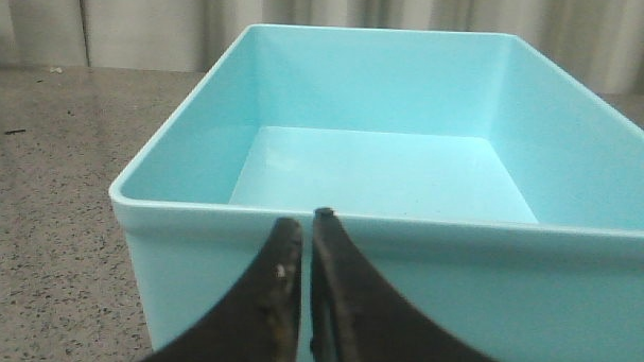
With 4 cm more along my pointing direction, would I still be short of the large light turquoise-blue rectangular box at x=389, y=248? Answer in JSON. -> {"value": true}
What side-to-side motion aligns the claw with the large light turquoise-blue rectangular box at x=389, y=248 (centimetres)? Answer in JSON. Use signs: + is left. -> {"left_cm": -3.2}
